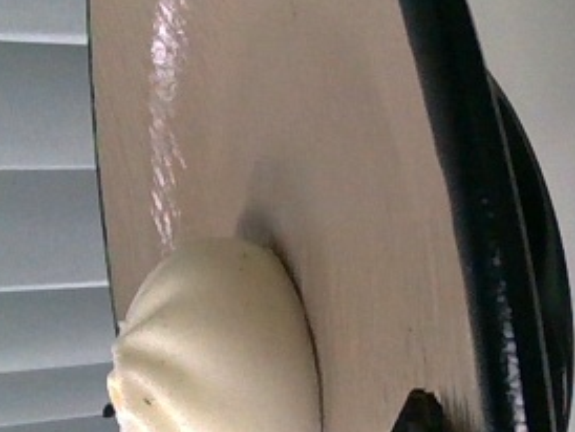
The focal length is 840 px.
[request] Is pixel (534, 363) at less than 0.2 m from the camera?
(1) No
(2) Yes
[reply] 2
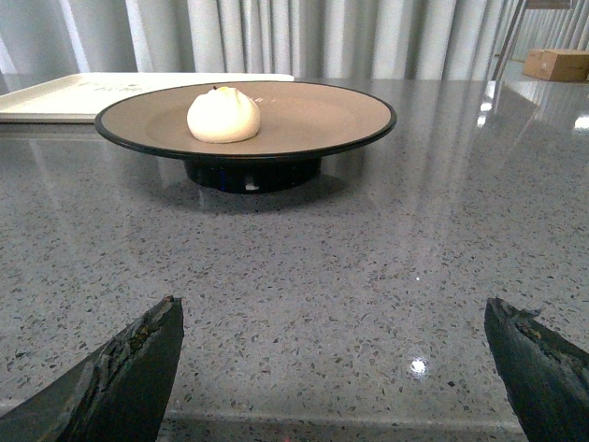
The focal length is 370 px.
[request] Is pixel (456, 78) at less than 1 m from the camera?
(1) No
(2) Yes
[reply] 2
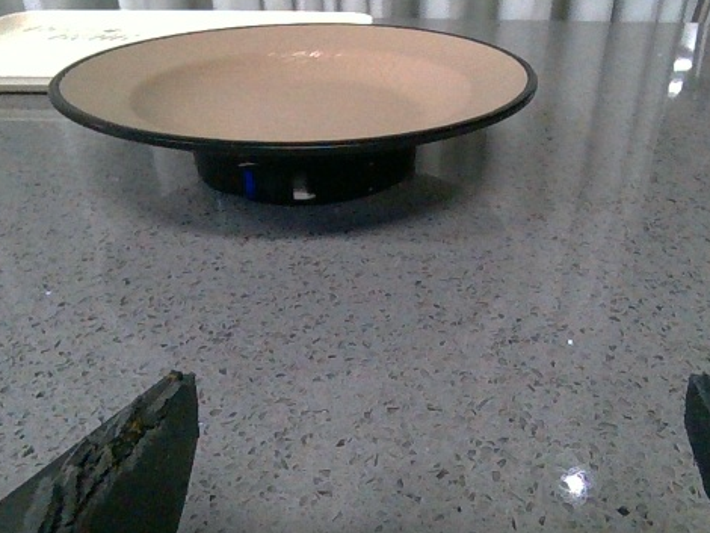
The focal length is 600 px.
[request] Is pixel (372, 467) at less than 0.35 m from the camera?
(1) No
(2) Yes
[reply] 2
